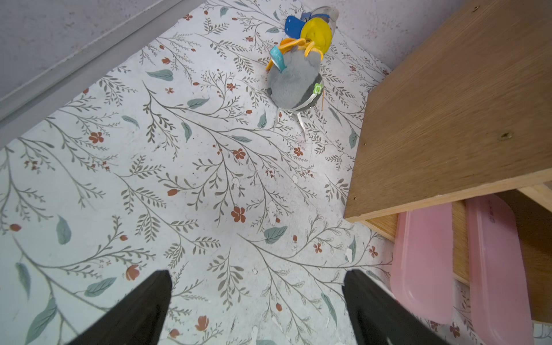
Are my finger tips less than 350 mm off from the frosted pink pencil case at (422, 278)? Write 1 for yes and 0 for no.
1

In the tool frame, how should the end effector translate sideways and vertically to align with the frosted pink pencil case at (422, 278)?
right by 201 mm and down by 134 mm

